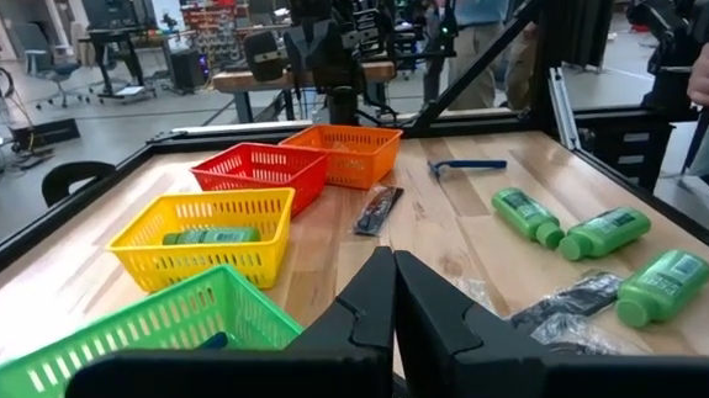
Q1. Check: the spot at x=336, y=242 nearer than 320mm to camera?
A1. No.

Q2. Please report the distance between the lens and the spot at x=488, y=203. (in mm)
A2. 572

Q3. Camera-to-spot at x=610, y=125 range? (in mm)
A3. 874

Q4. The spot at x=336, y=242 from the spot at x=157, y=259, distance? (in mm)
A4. 206

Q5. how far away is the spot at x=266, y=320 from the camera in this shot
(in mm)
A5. 301

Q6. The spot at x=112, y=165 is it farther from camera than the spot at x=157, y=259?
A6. Yes.

